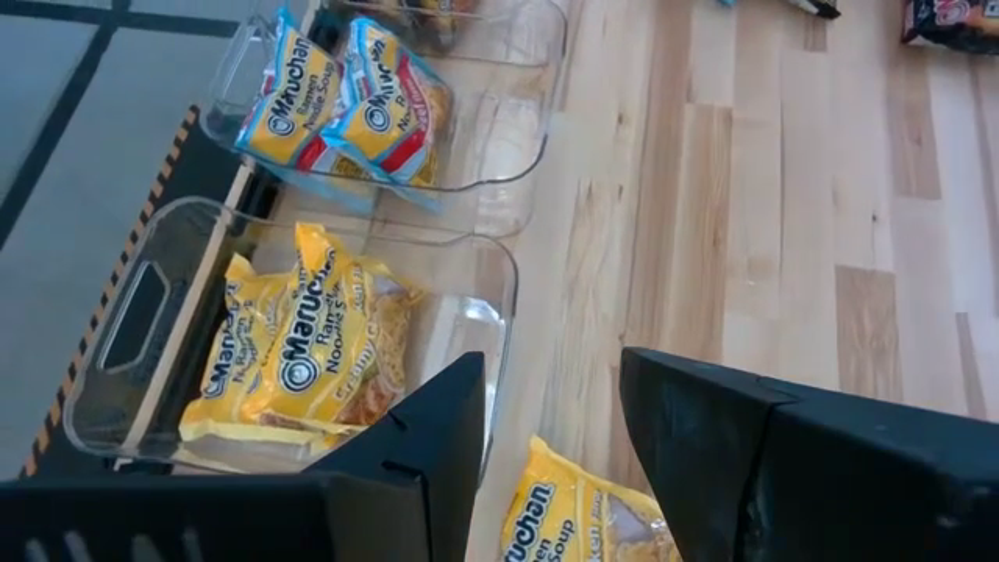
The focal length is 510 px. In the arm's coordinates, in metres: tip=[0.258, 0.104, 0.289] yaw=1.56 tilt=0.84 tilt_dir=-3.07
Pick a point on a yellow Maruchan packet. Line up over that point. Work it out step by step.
Yellow Maruchan packet: pixel (581, 517)
Spot straight below the gripper: (558, 496)
Gap right in the picture ≈ 0.013 m
Gap up in the picture ≈ -0.013 m
Picture right, in the arm's axes = (cos(yaw), sin(yaw)) = (cos(1.56), sin(1.56)) = (0.011, 1.000)
Picture up, in the arm's axes = (-sin(yaw), cos(yaw)) = (-1.000, 0.011)
Move = gap right · picture right + gap up · picture up = 0.013 · (0.011, 1.000) + (-0.013) · (-1.000, 0.011) = (0.013, 0.013) m
New position = tip + move = (0.258, 0.104) + (0.013, 0.013) = (0.271, 0.117) m
Length of the move = √(0.013² + 0.013²) = 0.018 m
Lined up to begin with (within 0.02 m)? 0.018 < 0.02, so yes
